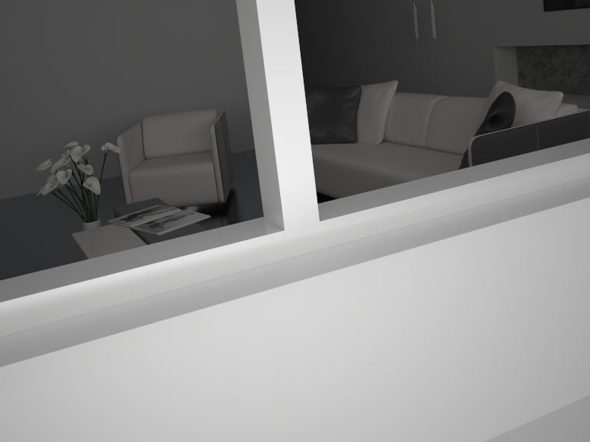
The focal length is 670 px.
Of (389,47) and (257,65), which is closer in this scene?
(257,65)

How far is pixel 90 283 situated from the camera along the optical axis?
1222 millimetres

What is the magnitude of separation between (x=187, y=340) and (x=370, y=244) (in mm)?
556

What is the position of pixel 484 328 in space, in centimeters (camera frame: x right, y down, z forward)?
(57, 32, 209)

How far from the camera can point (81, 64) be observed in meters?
6.43

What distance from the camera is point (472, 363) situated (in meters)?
2.09

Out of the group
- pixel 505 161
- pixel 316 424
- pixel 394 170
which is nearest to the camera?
pixel 505 161

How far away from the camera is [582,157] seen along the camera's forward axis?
5.51 ft

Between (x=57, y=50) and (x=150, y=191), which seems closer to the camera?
(x=150, y=191)

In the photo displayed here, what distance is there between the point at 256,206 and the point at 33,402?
3607mm

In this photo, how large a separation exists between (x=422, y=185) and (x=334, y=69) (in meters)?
8.11

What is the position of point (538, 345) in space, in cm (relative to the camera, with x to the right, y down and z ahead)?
(77, 39, 220)

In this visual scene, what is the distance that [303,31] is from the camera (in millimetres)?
10014

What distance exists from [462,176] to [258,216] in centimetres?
329

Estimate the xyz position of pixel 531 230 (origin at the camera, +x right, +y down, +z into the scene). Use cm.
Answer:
(73, 3, 209)

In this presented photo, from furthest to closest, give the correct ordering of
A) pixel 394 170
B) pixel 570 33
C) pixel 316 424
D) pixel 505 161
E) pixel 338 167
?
pixel 570 33
pixel 338 167
pixel 394 170
pixel 316 424
pixel 505 161

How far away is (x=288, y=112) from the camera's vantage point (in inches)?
51.7

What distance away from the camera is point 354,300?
6.11 feet

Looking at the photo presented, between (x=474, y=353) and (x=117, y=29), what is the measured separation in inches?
216

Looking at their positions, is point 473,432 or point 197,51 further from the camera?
point 197,51

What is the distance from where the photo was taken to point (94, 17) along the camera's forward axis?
251 inches

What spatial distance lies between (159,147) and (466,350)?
394cm

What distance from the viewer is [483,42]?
6509 millimetres
